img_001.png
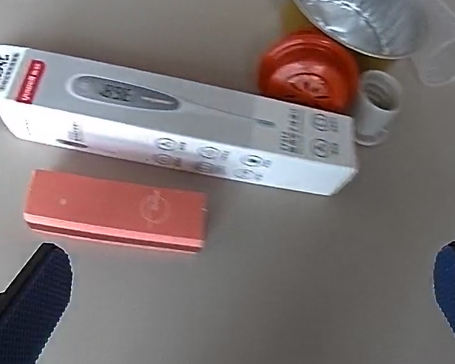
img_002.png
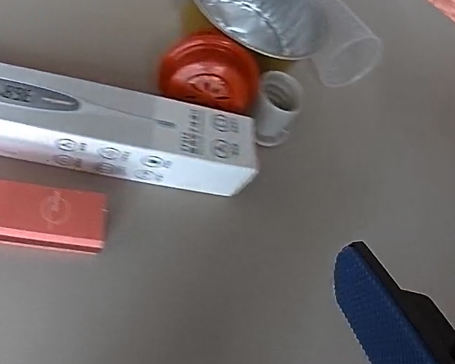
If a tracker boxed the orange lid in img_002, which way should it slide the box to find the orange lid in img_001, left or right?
Right
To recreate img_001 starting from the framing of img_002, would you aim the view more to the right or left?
Left
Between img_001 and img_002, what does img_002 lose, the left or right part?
Left
